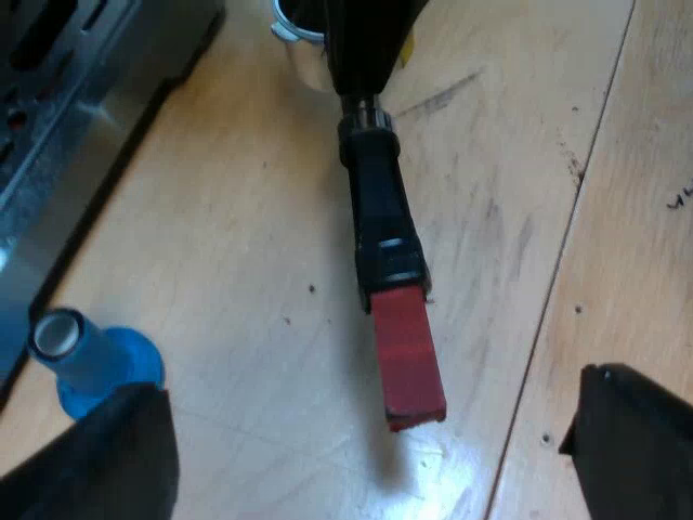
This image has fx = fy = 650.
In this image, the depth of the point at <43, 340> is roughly 0.272 meters.
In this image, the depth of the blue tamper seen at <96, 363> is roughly 0.286 meters.
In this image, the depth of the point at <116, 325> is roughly 0.348 meters.
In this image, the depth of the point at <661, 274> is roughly 0.351 meters.
